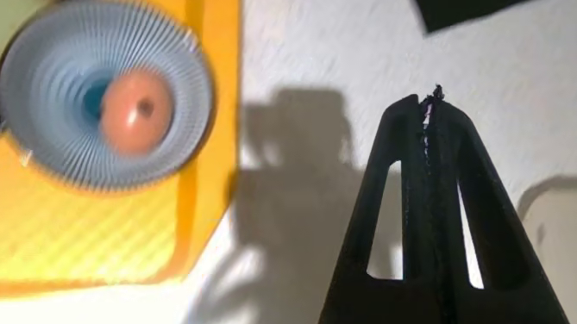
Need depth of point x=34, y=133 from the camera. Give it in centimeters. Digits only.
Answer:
32.1
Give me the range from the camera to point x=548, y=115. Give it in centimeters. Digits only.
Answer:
44.4
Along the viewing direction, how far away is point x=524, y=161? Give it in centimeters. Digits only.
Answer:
43.3
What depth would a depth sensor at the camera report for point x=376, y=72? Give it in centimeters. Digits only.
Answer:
41.5
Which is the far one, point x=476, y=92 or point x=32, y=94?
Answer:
point x=476, y=92
